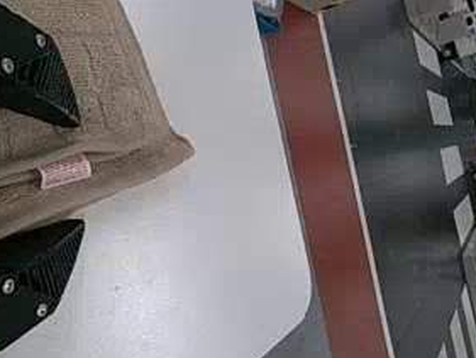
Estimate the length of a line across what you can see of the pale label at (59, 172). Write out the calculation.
Actual size ≈ 2.7 cm
Edges: (41, 178), (90, 164)
Size in the image = √((90 − 41)² + (178 − 164)²) = 51 px
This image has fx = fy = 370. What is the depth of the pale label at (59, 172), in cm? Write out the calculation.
Distance = focal length × actual size / size in the image = 370 × 2.7 / 51 = 19.6 cm
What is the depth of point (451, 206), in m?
5.441
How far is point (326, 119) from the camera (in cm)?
262.5
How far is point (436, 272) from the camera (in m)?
4.109
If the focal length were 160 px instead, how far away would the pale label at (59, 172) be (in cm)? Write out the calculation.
Distance = focal length × actual size / size in the image = 160 × 2.7 / 51 = 8.5 cm
